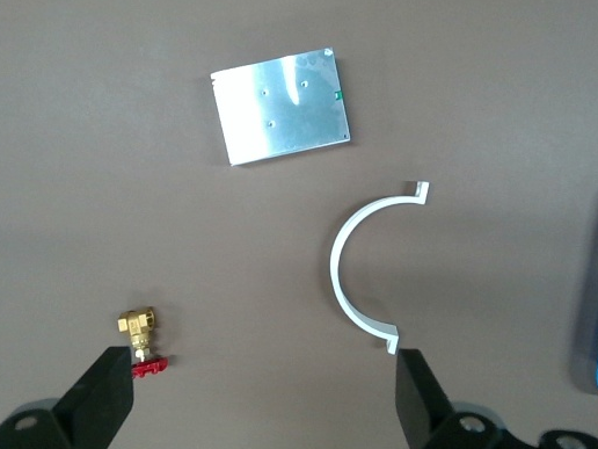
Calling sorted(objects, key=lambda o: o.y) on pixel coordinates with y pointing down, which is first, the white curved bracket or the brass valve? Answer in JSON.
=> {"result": "the white curved bracket"}
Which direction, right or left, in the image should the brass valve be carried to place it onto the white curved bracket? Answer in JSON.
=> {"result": "right"}
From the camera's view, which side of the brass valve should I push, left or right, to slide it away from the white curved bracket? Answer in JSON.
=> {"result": "right"}
